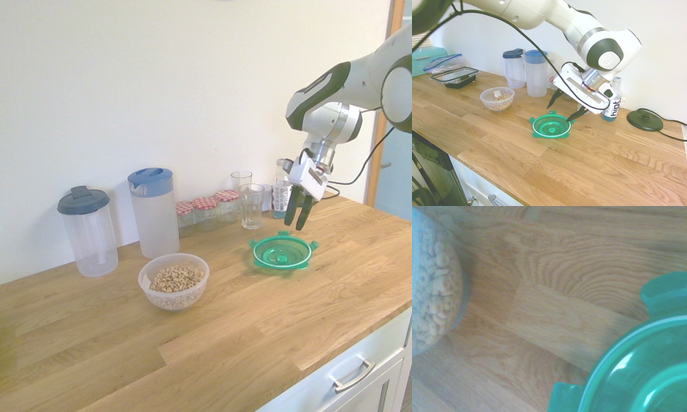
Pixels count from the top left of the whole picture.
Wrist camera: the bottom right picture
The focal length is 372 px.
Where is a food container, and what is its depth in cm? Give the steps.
Pixel: (423, 285)
Endpoints: (433, 222), (433, 344)
Size in pixels = 344 - 222 = 122 px
True size ≈ 11.2 cm
Depth = focal length * true size / size in pixels = 372 * 11.2 / 122 = 34.2 cm
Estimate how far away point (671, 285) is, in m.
0.218
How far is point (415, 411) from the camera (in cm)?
42.6
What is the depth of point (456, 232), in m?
0.405
